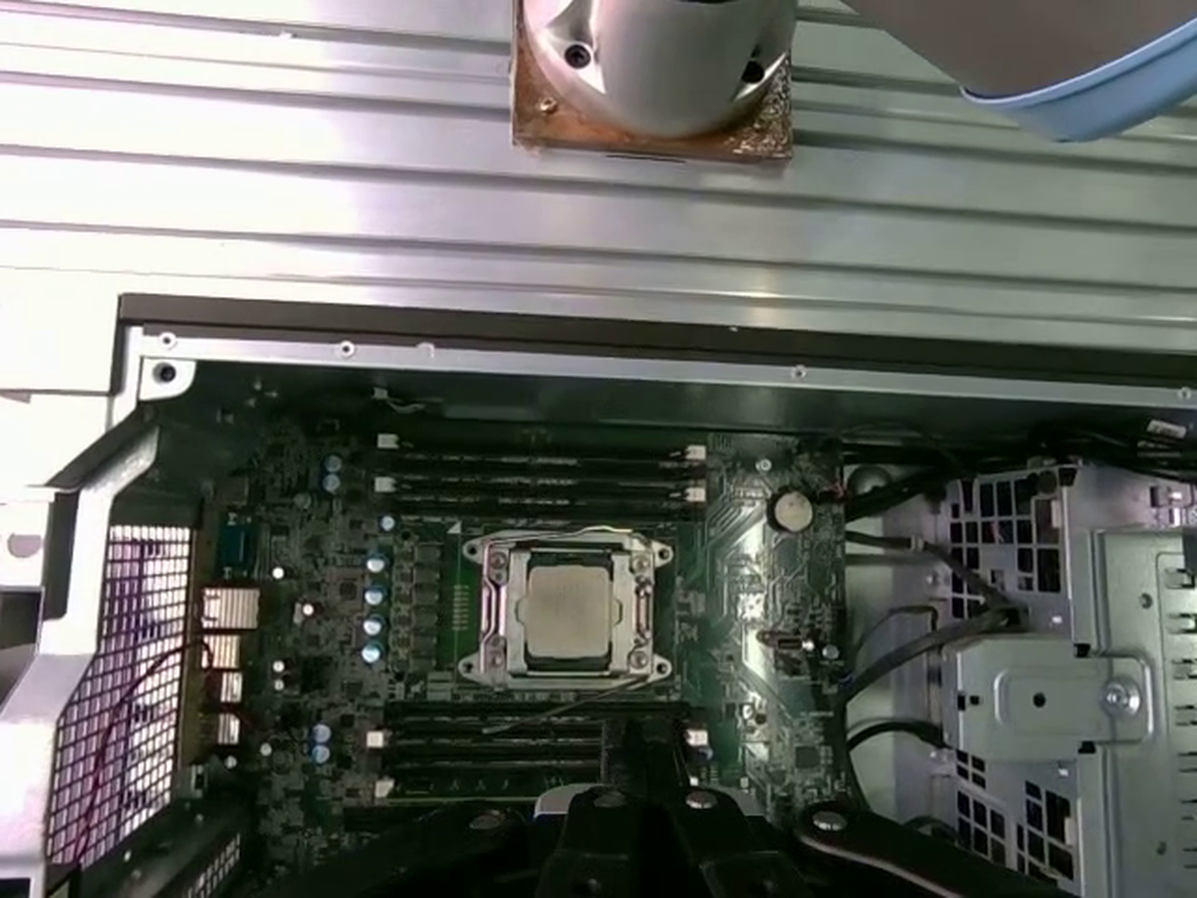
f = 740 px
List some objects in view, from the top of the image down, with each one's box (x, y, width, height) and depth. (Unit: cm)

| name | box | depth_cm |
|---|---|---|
| green motherboard | [213, 408, 631, 464] | 35.8 |
| black cable | [834, 419, 135, 56] | 36.5 |
| black cable | [845, 447, 187, 75] | 40.0 |
| silver CPU processor | [458, 528, 215, 162] | 35.7 |
| black cable | [845, 531, 172, 79] | 37.5 |
| black cable | [838, 610, 172, 95] | 31.6 |
| gray metal bracket | [943, 634, 209, 129] | 30.3 |
| black cable | [71, 640, 142, 224] | 24.3 |
| black cable | [832, 702, 40, 108] | 36.4 |
| black cable | [847, 718, 98, 32] | 38.8 |
| black cable | [905, 814, 54, 28] | 38.5 |

